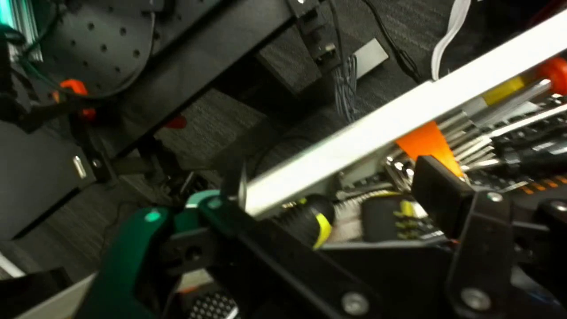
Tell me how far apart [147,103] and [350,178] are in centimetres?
22.3

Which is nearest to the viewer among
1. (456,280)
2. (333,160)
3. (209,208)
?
(456,280)

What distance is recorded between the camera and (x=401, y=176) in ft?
0.940

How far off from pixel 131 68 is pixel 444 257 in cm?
33.1

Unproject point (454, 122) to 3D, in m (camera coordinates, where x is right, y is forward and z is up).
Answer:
(0.153, 0.292, 0.034)

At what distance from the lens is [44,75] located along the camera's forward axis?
0.347 meters

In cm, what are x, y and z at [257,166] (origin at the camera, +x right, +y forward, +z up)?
(-9.1, 111.9, -1.9)

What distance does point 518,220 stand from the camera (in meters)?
0.113

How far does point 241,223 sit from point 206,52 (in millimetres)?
272

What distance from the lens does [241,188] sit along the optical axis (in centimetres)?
14.0

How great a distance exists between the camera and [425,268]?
0.084m

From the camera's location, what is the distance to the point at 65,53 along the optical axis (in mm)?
346

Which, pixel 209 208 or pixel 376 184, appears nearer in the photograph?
pixel 209 208

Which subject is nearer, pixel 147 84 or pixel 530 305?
pixel 530 305

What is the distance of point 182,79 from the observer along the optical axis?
33.4cm

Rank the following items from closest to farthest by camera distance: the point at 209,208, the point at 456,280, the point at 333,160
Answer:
the point at 456,280 → the point at 209,208 → the point at 333,160

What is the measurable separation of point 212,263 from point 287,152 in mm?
989

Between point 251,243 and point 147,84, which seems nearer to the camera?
point 251,243

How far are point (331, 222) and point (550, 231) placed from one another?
0.185 m

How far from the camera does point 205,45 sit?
12.91 inches

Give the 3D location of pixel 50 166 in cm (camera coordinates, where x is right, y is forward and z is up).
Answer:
(-25.7, 35.8, -0.6)

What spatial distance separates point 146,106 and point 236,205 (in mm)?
267

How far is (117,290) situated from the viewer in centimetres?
7.8
